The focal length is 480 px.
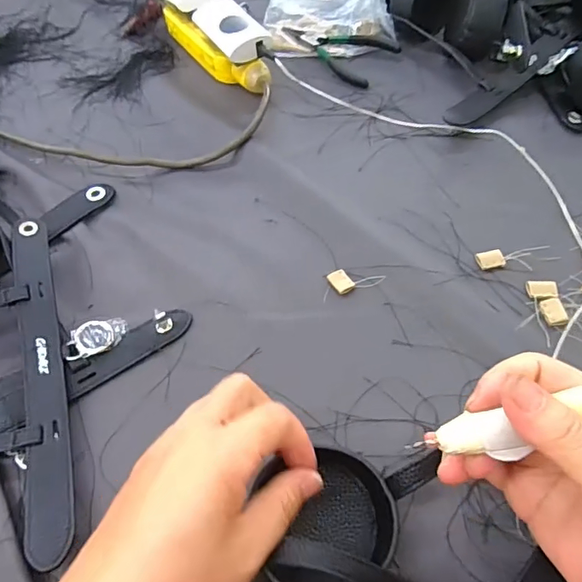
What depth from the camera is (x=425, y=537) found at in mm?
276

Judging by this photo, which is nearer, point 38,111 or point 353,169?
point 353,169

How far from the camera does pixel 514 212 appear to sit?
41.1 cm

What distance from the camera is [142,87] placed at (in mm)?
561

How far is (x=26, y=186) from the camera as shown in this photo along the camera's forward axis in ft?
1.531

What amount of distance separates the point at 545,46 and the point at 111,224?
0.477 m

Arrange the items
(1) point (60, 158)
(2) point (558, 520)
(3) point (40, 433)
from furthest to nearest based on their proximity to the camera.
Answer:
1. (1) point (60, 158)
2. (3) point (40, 433)
3. (2) point (558, 520)

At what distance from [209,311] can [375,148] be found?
0.236 m

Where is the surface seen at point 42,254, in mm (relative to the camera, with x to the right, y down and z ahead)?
(-199, -29, 384)

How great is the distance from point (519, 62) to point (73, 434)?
1.690 ft

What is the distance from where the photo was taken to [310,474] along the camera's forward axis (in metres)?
0.245

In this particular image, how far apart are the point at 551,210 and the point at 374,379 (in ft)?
0.726

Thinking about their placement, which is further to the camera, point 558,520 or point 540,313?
point 540,313

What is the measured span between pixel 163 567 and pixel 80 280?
274 mm

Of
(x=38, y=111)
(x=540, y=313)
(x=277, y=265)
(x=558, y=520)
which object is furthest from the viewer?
(x=38, y=111)

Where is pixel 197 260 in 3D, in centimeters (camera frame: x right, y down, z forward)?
(-7.9, -2.6, 40.6)

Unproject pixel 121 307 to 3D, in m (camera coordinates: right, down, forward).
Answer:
(-0.133, 0.013, 0.377)

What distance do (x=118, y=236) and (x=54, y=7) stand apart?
0.478 m

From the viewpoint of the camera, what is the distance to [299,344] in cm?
35.7

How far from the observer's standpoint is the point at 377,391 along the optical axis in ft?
1.079

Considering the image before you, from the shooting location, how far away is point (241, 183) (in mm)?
455

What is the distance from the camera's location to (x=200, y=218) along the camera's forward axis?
17.11 inches
